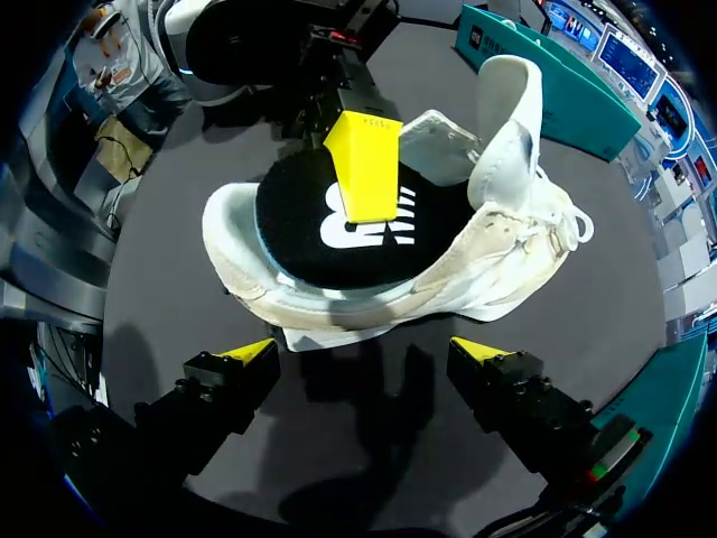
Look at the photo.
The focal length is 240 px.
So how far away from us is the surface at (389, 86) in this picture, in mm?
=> around 292 mm
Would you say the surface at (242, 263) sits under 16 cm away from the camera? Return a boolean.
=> true
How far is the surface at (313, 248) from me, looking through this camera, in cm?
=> around 8.5 cm
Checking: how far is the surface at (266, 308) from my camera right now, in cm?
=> around 9.3 cm
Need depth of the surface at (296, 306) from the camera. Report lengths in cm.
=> around 9.2 cm
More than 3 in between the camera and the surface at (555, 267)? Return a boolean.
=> true
